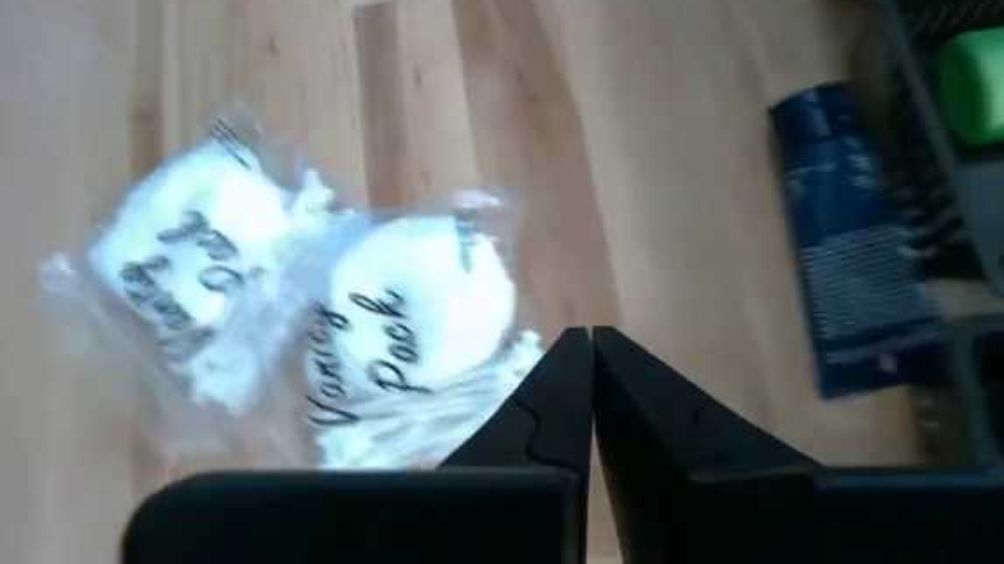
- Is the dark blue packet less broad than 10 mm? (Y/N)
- N
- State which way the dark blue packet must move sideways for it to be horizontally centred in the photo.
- left
